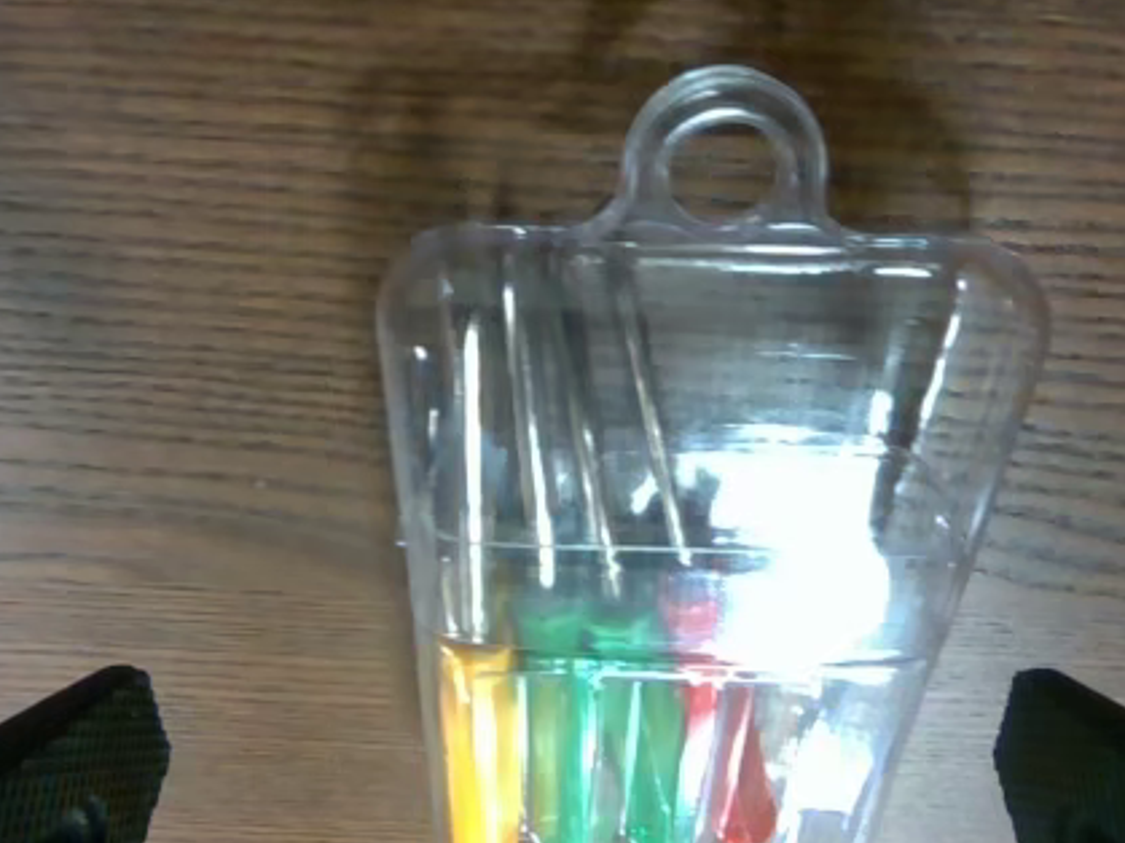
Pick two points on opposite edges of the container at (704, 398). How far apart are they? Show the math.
Actual size ≈ 8.6 cm
Edges: (397, 475), (1001, 470)
Apparent size = √((1001 − 397)² + (475 − 470)²) = 604 px
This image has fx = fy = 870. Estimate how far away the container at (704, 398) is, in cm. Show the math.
Distance = focal length × actual size / apparent size = 870 × 8.6 / 604 = 12.4 cm
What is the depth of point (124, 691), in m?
0.09
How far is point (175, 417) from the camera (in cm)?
12.1
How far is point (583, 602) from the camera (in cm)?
12.2
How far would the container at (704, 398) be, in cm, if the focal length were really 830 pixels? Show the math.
Distance = focal length × actual size / apparent size = 830 × 8.6 / 604 = 11.8 cm
